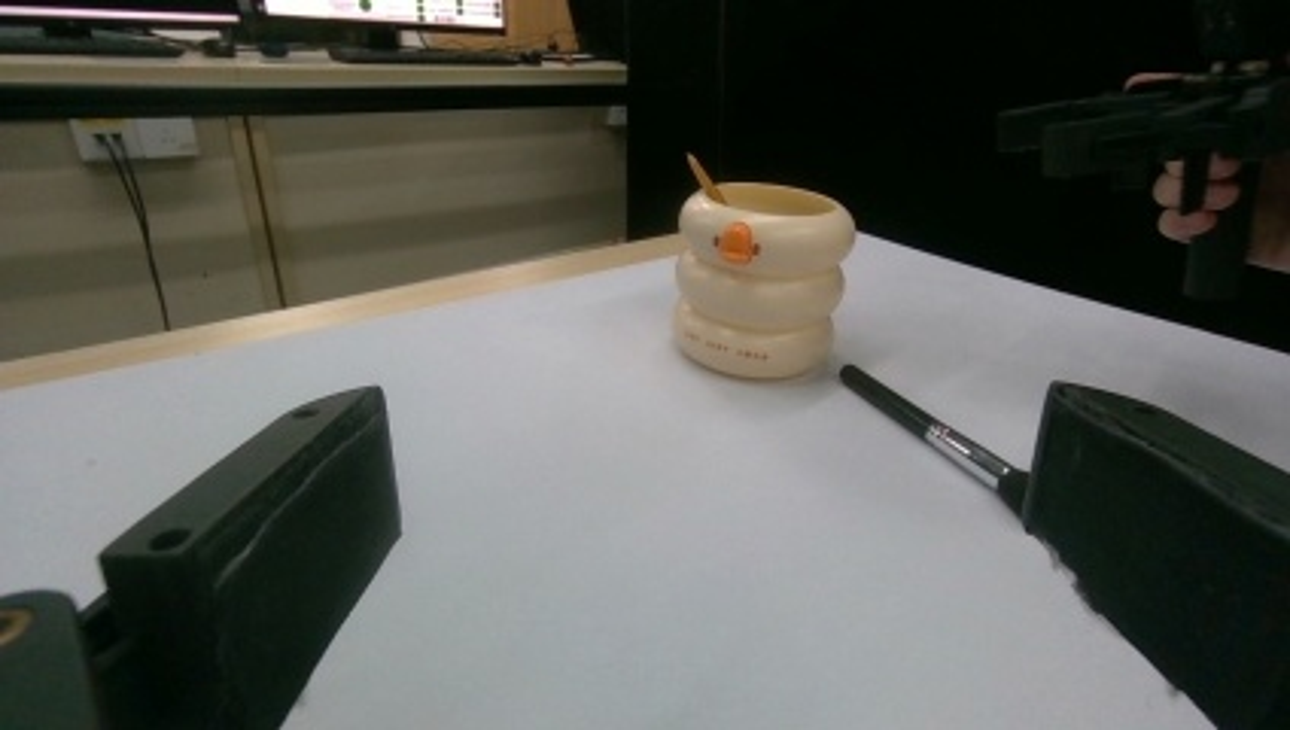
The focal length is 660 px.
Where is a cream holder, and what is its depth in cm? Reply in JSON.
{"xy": [759, 272], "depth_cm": 35.9}
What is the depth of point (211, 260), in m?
1.303
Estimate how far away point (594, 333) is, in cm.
44.1
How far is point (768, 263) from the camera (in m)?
0.354
